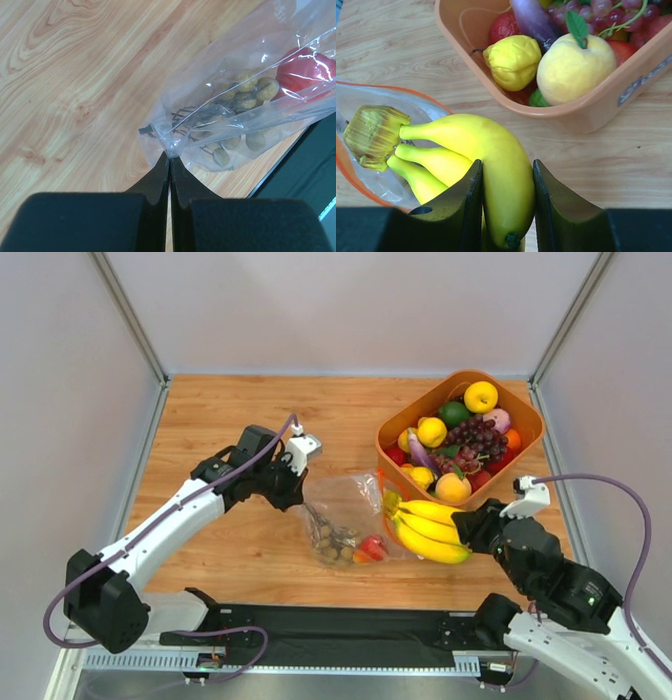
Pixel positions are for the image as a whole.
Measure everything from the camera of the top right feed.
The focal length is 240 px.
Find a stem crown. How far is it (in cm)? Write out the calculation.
Pixel: (376, 135)
Opposite edges: (359, 163), (388, 106)
Size in the image = √((388 − 359)² + (163 − 106)²) = 64 px
True size ≈ 5.4 cm
Distance from the camera = focal length × true size ÷ size in the image = 240 × 5.4 ÷ 64 = 20.2 cm
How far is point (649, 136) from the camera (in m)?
0.321
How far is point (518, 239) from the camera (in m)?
0.105
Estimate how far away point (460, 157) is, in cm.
17.2
